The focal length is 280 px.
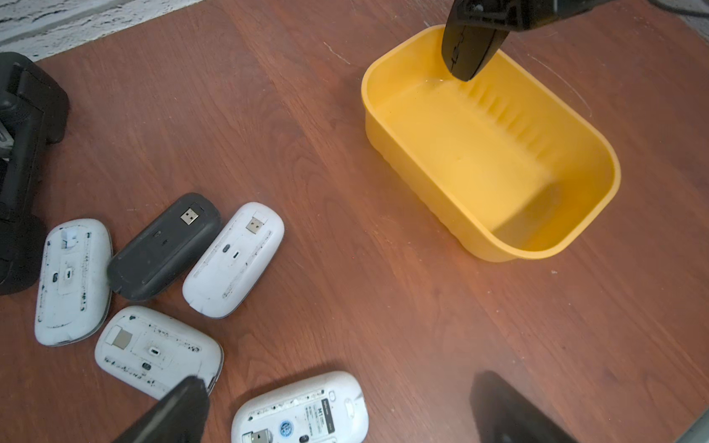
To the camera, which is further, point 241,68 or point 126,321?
point 241,68

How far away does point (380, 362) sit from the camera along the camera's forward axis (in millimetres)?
268

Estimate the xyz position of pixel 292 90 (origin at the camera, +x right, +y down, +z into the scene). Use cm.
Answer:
(-8.3, -16.2, 36.9)

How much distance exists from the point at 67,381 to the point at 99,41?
406mm

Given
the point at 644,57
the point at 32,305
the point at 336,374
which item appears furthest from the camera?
the point at 644,57

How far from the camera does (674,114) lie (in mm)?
387

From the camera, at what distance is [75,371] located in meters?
0.25

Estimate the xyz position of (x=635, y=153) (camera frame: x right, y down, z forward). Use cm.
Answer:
(34.7, -8.0, 36.3)

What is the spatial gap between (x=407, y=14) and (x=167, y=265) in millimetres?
450

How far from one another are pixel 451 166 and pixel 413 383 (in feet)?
0.73

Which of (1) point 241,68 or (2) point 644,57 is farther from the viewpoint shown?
(2) point 644,57

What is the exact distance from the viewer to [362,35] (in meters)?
0.41

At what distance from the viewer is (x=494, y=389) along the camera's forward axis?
0.287ft

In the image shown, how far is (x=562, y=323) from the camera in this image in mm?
291

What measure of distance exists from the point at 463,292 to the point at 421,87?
24.8cm

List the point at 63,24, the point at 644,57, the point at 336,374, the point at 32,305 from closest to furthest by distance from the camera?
the point at 336,374, the point at 32,305, the point at 63,24, the point at 644,57

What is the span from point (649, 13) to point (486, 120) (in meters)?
0.34

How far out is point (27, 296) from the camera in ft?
0.88

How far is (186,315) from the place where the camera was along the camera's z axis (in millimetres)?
271

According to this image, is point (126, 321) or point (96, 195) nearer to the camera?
point (126, 321)

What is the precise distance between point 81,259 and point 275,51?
32.5 cm

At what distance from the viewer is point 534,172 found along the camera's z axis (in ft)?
1.13

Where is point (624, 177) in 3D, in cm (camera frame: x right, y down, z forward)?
(32.1, -5.0, 35.0)
